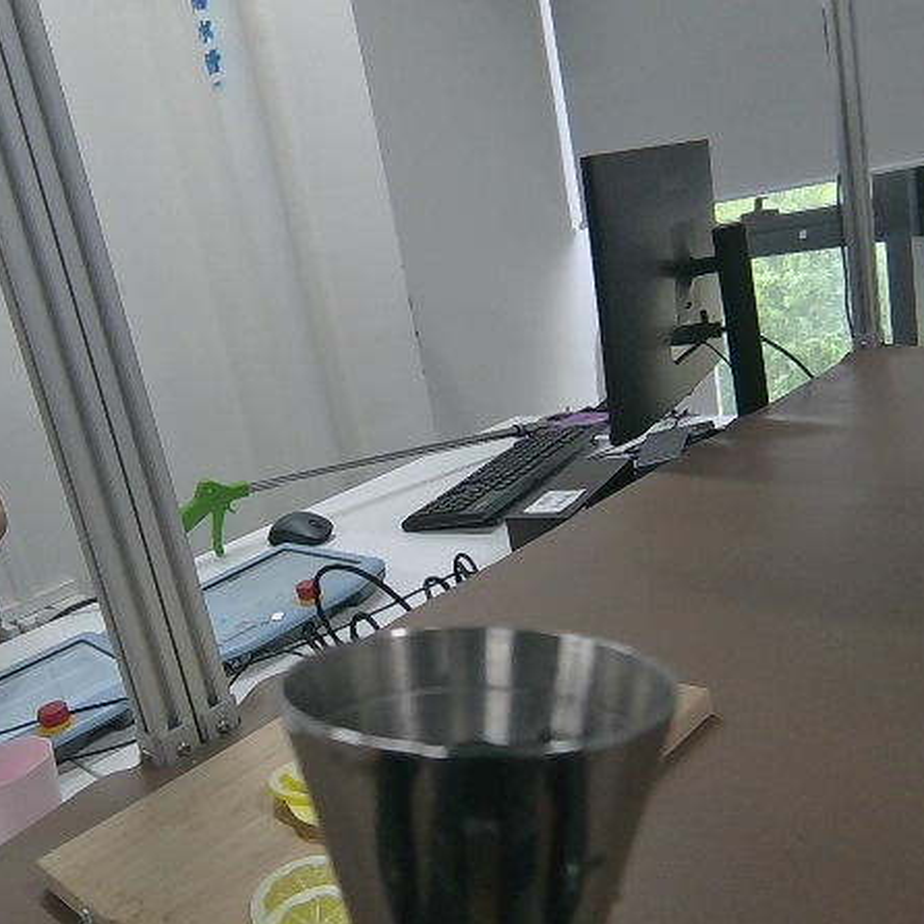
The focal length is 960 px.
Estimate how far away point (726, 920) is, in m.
0.422
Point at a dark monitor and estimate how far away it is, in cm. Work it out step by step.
Pixel: (655, 249)
Endpoints: (656, 148), (685, 394)
Size in pixels = √((685 − 656)² + (394 − 148)²) = 248 px
Actual size ≈ 31.0 cm
Depth = focal length × actual size ÷ size in pixels = 960 × 31.0 ÷ 248 = 120.0 cm
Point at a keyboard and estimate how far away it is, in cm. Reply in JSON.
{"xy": [481, 498], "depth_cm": 136.3}
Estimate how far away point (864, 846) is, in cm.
44.7
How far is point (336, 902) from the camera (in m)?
0.446
